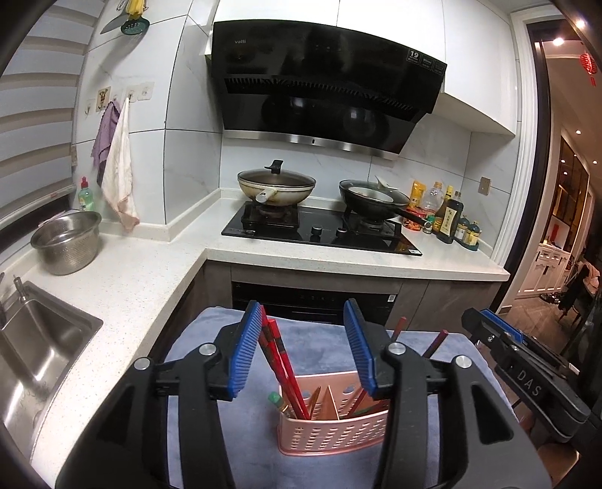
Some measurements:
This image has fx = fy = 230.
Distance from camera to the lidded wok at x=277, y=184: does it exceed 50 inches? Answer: No.
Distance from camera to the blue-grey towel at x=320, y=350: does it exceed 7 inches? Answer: Yes.
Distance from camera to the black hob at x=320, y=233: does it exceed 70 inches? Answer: No.
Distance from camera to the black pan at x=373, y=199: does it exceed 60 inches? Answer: No.
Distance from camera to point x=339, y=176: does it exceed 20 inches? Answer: Yes.
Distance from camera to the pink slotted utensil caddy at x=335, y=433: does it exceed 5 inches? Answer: Yes.
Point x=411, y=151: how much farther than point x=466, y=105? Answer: Around 17.8 inches.
